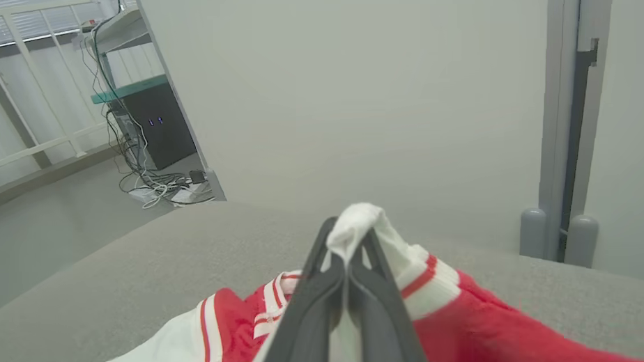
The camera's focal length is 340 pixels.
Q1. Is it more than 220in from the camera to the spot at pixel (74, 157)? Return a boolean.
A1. False

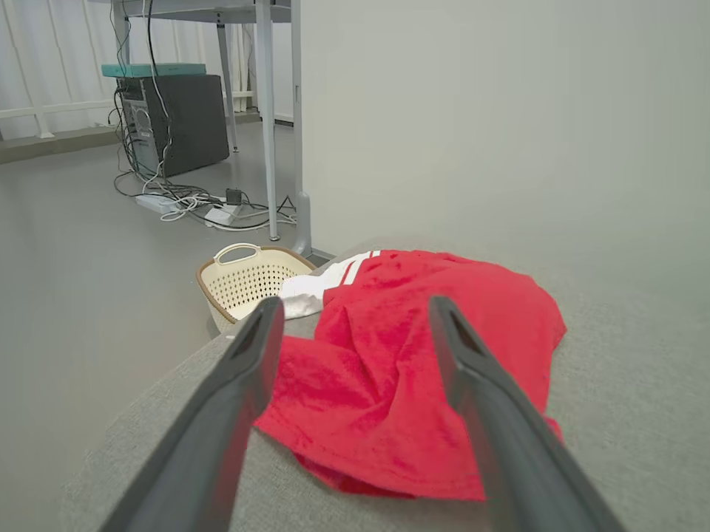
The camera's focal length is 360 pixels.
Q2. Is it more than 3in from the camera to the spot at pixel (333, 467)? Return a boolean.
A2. True

